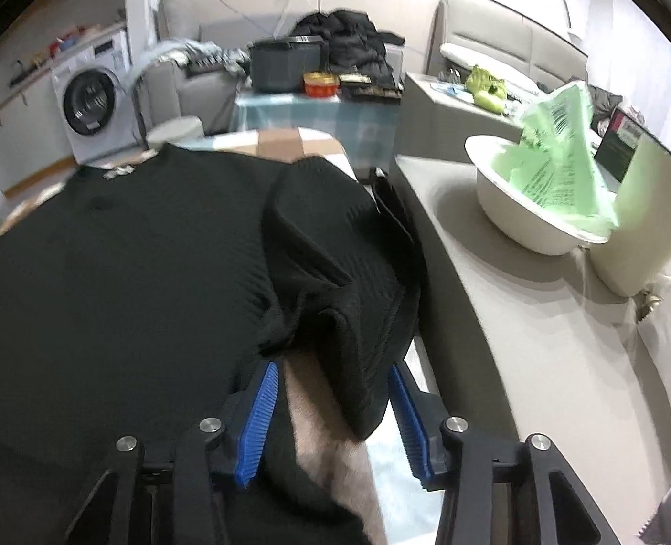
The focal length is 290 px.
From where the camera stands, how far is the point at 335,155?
40.1 centimetres

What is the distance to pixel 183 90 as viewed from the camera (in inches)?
50.39

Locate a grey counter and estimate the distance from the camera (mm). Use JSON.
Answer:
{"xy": [534, 331], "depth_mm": 161}

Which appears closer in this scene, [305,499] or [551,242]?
[305,499]

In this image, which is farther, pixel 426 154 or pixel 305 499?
pixel 426 154

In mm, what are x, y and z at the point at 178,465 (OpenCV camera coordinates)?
(-40, 48, 54)

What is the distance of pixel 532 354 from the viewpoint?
0.491ft

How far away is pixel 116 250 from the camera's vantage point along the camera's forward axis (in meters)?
0.237

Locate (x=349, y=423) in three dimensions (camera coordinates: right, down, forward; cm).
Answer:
(0.9, 8.7, 15.3)

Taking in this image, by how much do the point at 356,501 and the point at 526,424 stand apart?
0.343 feet

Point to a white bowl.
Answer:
(524,207)

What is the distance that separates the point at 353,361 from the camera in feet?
0.501

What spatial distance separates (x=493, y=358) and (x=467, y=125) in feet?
1.871

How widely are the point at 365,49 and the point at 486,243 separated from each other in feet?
4.440

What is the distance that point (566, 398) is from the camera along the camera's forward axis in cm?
12.8

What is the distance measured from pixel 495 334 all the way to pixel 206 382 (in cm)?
18.3

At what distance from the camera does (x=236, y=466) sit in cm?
6.0

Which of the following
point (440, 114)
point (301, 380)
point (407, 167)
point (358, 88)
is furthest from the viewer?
point (358, 88)

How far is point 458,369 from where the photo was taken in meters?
0.189
